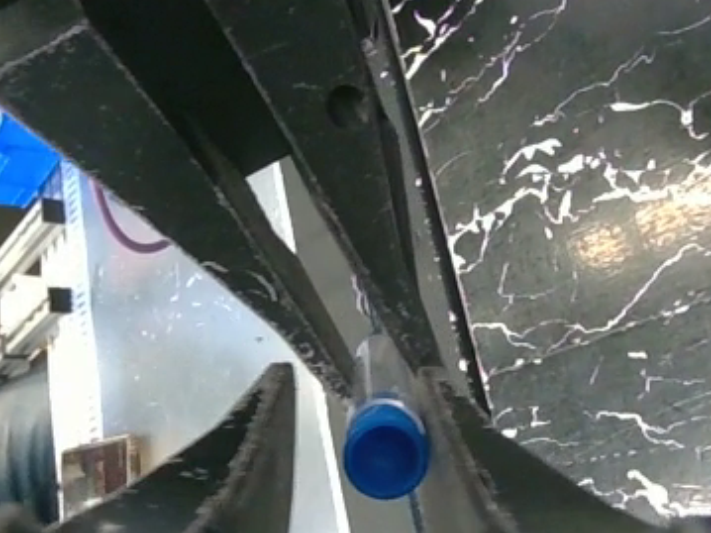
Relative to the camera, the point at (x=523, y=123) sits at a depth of 41.4 cm.
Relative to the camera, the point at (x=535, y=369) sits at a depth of 39.6 cm.
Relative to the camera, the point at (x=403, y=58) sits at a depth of 48.7 cm.
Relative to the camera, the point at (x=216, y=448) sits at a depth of 9.9 cm.
